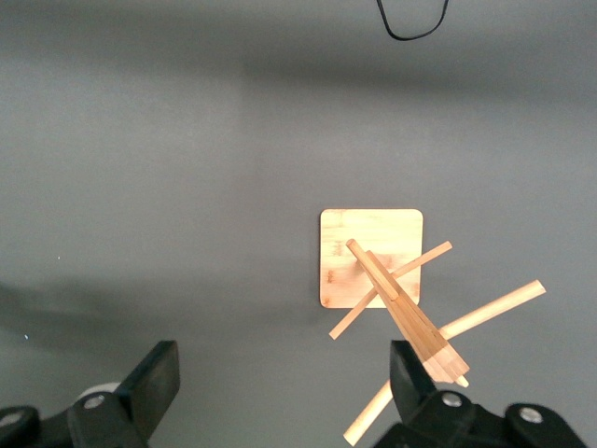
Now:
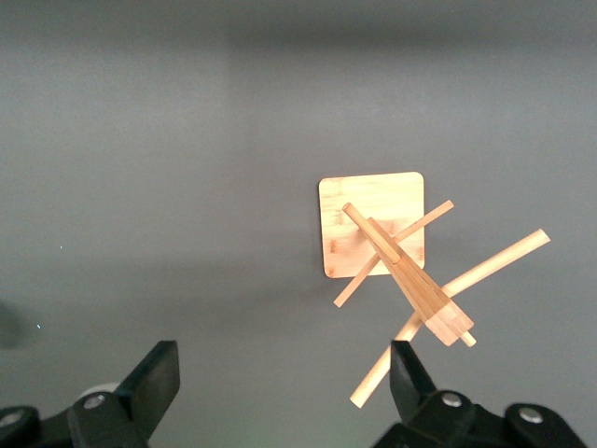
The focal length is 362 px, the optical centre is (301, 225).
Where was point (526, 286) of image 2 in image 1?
[518, 328]
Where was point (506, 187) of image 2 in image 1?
[503, 230]
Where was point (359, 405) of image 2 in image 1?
[352, 443]
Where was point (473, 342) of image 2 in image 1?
[466, 385]
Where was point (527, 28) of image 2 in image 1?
[527, 82]
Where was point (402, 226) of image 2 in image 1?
[399, 261]
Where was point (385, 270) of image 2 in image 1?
[382, 304]
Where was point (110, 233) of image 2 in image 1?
[110, 247]
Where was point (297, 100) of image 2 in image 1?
[305, 132]
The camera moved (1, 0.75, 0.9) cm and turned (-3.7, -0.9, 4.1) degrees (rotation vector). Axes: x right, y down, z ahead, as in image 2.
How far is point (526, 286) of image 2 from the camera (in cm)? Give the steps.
In image 1: (518, 328)
Lens distortion: small
Corrected for the turn = (518, 328) rotated by (3.7, 0.9, -4.1) degrees = (528, 288)
Parallax in x = 528 − 526 = 2 px, too small to triangulate
Estimated depth ≈ 59.4 cm
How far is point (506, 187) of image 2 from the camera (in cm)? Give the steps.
In image 1: (503, 230)
Lens distortion: small
Corrected for the turn = (503, 230) rotated by (3.7, 0.9, -4.1) degrees = (510, 192)
Parallax in y = 192 − 187 = 5 px, too small to triangulate
Estimated depth ≈ 56.6 cm
